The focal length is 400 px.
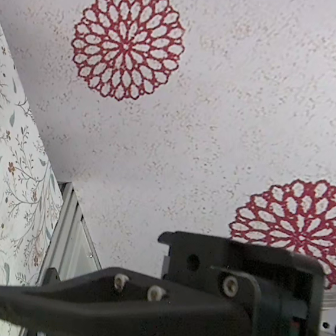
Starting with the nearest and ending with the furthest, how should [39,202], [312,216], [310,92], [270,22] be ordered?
[39,202] < [270,22] < [310,92] < [312,216]

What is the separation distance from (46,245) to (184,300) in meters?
0.510

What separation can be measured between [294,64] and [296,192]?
210mm

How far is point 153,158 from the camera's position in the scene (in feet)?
2.572

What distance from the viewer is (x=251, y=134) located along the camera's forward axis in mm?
768

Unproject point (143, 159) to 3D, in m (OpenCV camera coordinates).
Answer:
(-0.047, -0.014, 0.783)

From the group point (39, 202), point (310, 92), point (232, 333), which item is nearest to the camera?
point (232, 333)

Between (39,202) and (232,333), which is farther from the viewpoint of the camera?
(39,202)

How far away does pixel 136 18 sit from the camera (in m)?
0.667

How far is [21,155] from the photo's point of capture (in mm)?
567

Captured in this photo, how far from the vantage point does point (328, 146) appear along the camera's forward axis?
30.83 inches

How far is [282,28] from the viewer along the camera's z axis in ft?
2.271

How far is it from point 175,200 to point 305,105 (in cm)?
24.6

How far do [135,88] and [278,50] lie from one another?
20.4 centimetres

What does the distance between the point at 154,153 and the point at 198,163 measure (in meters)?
0.074

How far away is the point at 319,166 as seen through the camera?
2.623ft

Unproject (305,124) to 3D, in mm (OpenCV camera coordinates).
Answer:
(192, -64, 765)

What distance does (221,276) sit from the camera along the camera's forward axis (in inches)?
6.40

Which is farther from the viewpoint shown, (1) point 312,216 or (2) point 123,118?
(1) point 312,216

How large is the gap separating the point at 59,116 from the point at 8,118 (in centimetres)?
19.2

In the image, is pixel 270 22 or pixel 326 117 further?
pixel 326 117

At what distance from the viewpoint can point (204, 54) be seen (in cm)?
70.2

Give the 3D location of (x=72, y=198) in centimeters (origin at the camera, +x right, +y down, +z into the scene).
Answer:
(-17.7, 5.7, 77.8)
